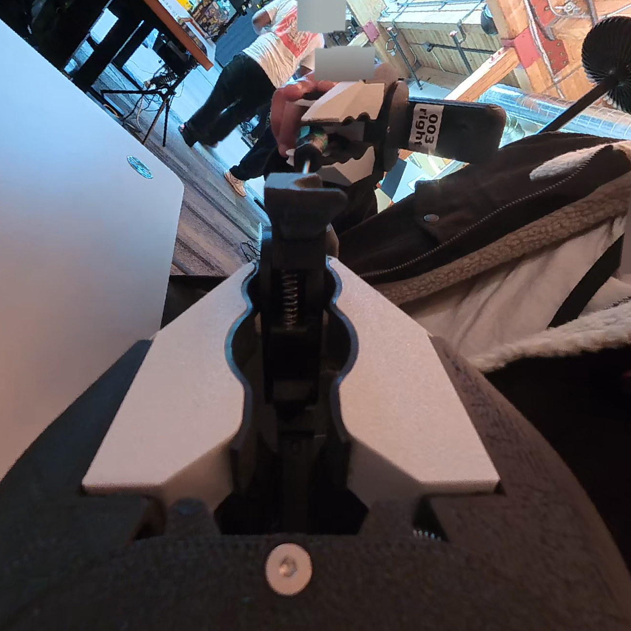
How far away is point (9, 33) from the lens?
0.39m

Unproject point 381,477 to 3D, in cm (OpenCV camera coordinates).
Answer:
(1.1, 2.8, 7.0)

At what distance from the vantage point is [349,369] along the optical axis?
9.0 cm

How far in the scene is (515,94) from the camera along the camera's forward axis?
13.227 ft

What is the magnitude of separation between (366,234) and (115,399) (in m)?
0.38

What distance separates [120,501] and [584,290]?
0.34m

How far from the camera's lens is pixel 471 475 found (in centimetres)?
6.8

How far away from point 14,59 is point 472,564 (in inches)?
21.17

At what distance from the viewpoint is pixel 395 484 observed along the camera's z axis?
0.07m

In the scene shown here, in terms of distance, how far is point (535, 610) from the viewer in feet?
0.16

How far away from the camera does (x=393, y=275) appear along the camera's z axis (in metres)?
0.38

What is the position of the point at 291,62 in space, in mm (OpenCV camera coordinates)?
(-146, -1520, 2266)

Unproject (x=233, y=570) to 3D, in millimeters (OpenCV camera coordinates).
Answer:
(-10, 32, 51)

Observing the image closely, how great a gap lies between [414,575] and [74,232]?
0.32 meters

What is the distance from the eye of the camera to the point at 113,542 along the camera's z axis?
5.6cm

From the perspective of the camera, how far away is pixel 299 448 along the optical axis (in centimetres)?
12.6

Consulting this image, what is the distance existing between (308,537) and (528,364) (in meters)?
0.23

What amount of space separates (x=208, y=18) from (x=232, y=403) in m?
2.80
